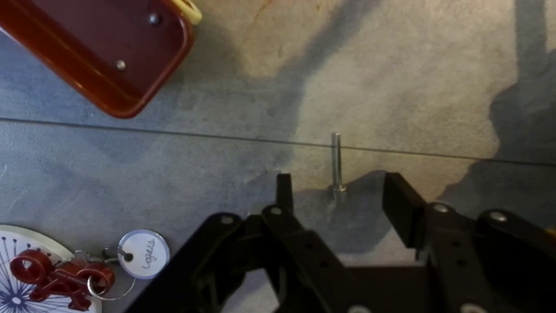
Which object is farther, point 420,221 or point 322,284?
point 420,221

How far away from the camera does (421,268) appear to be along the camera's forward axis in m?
0.095

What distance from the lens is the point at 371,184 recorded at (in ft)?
0.582

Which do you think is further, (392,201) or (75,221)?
(75,221)

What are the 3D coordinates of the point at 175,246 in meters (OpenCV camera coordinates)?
(-0.065, 0.054, 0.197)

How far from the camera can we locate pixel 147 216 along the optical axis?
0.190m

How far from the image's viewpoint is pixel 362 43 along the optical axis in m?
0.151

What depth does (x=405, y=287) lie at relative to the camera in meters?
0.087

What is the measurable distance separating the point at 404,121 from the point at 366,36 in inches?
1.86

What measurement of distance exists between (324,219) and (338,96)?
0.072m

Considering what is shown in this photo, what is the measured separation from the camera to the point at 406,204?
137mm

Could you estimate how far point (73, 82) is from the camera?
0.394ft

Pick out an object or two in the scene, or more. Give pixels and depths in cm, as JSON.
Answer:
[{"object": "pin", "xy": [337, 162], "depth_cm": 17.3}]

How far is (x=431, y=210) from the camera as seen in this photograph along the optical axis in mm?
124

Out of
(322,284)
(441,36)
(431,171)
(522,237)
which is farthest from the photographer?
(431,171)

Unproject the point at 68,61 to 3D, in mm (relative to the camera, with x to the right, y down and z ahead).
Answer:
(-84, -39, 126)

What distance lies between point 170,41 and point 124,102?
32 millimetres
